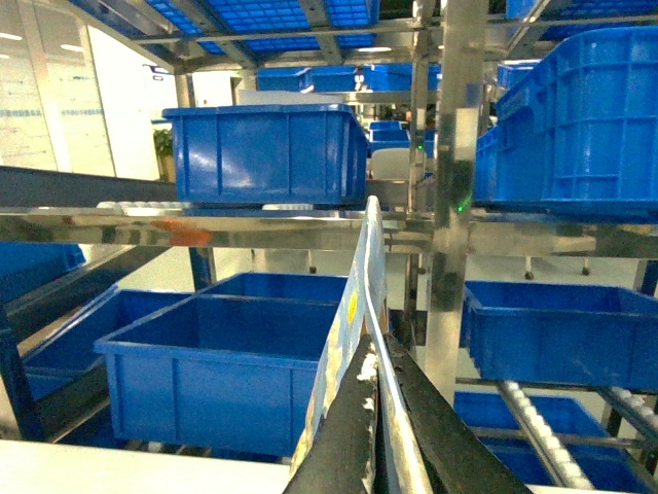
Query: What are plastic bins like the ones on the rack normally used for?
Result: Storing and moving items
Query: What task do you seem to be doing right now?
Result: I seem to be handling a thin, shiny item, perhaps to pack or sort it.
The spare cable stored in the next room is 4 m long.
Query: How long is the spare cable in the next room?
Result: The spare cable is 4 m long.
Query: Looking at this photo, is the surface at [453, 279] or the surface at [513, 44] farther from where the picture was taken?
Result: the surface at [513, 44]
Query: farther from camera: the conveyor at [535, 422] or the surface at [472, 348]?
Result: the surface at [472, 348]
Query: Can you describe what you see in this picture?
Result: Blue plastic bins sit on a metal rack with roller tracks behind a pale work surface, with a gripper holding what looks like a thin, pale, shiny item in the foreground.
Query: Which sits further from the lens, the surface at [392, 246] or the surface at [172, 420]?
Result: the surface at [172, 420]
